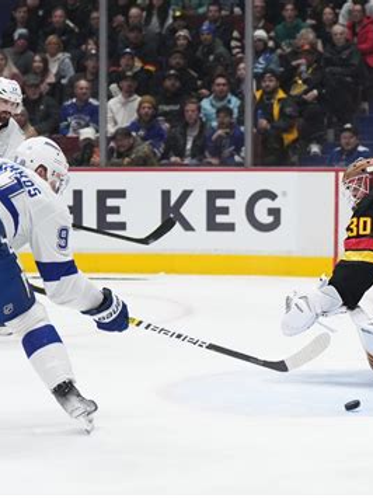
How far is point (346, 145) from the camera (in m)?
16.088
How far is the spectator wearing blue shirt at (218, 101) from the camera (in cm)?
1665.5
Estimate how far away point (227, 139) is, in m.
16.422
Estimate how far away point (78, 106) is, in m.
16.975
